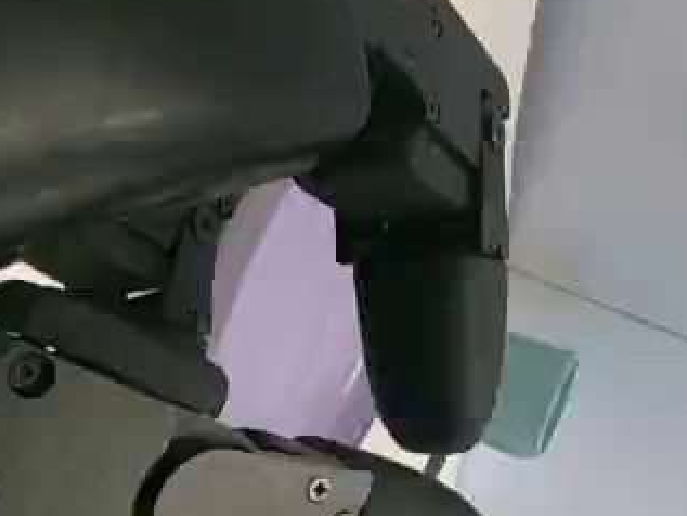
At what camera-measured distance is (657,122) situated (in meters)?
0.604

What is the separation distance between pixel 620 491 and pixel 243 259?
60.0cm

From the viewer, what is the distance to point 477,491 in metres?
0.895

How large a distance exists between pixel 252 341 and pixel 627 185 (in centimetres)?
38.6

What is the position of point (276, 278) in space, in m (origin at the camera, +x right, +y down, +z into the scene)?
(-0.028, 0.009, 0.361)

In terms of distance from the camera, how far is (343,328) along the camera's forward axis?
1.464 feet

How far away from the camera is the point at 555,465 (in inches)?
31.89

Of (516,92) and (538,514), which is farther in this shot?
(538,514)

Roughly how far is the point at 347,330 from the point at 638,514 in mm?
466

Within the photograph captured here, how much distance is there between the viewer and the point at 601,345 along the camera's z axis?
2.359ft

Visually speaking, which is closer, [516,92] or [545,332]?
[516,92]

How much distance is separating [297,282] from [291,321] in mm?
19

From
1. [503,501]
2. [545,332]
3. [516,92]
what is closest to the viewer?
[516,92]

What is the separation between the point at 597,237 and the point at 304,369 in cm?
34.5

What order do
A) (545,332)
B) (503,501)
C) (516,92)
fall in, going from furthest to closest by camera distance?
(503,501) > (545,332) > (516,92)

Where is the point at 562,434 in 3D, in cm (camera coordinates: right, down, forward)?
(20.7, 16.8, 78.8)

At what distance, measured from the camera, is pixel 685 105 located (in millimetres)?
587

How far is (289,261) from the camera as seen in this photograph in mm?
369

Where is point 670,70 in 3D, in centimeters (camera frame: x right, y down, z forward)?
(22.1, -12.6, 58.3)

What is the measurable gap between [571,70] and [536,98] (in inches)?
1.44

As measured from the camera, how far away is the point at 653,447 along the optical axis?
0.727m

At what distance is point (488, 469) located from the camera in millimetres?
871
